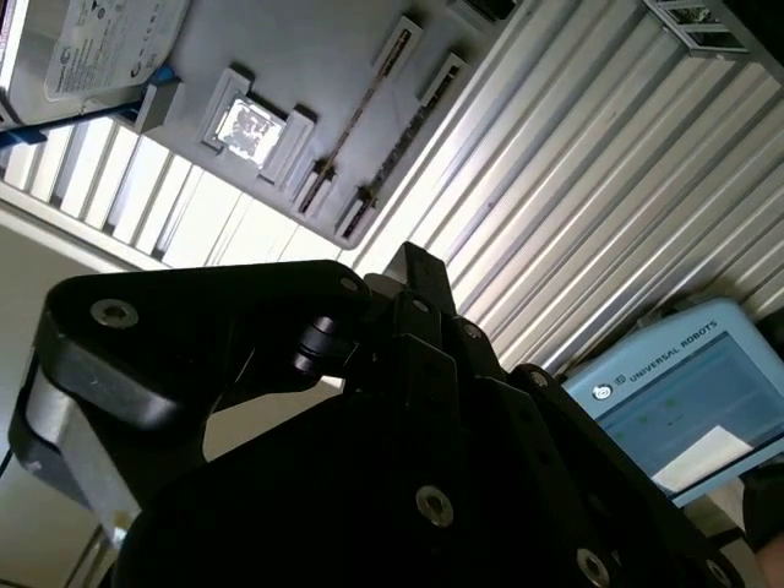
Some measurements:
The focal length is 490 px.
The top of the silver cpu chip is 0.7 inches above the table.
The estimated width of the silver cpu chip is 1.5 inches.
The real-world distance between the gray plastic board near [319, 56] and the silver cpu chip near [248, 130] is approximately 2.6 inches.
